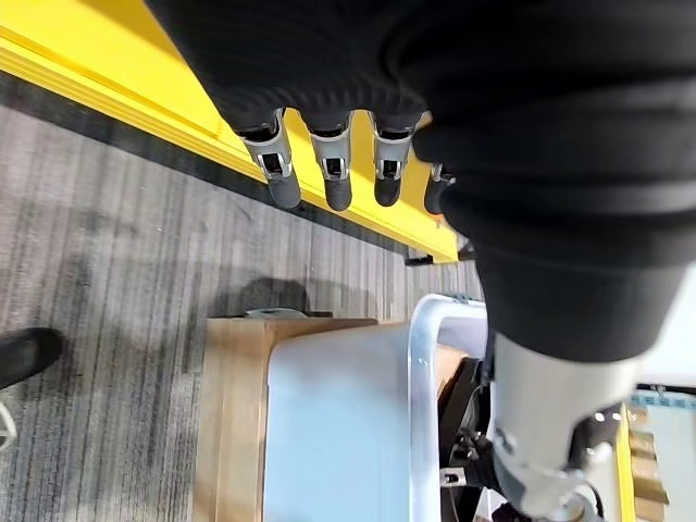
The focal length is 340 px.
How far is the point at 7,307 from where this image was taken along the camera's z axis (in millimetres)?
429

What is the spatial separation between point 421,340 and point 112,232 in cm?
49.1

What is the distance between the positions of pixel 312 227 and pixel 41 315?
51.6cm

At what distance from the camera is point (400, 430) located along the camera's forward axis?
1.038 feet

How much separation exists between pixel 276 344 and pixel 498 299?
45.9 cm

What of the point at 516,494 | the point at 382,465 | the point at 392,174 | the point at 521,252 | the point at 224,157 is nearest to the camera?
the point at 521,252

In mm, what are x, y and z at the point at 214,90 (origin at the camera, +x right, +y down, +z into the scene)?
(-33, -44, 80)

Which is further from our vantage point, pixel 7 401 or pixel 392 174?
pixel 7 401

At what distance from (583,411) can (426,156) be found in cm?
7.1

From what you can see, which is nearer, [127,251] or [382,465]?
[382,465]

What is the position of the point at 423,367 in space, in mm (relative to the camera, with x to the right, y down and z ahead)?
(60, 78, 307)

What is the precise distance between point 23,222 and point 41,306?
11.3 centimetres

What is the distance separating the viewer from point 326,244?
33.64 inches

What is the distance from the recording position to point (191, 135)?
0.41 metres

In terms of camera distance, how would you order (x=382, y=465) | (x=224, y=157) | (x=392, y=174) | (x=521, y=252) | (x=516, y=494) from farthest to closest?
1. (x=224, y=157)
2. (x=382, y=465)
3. (x=392, y=174)
4. (x=516, y=494)
5. (x=521, y=252)

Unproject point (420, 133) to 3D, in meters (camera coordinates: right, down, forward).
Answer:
(0.013, -0.029, 0.067)

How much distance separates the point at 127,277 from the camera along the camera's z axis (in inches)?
20.63

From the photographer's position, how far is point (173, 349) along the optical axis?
1.845 ft

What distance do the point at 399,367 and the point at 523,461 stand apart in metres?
0.22

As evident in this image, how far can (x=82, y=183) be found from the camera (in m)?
0.49

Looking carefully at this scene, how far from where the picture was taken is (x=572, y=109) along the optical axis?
0.05 m

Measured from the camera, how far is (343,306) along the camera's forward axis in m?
0.88

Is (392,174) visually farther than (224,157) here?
No
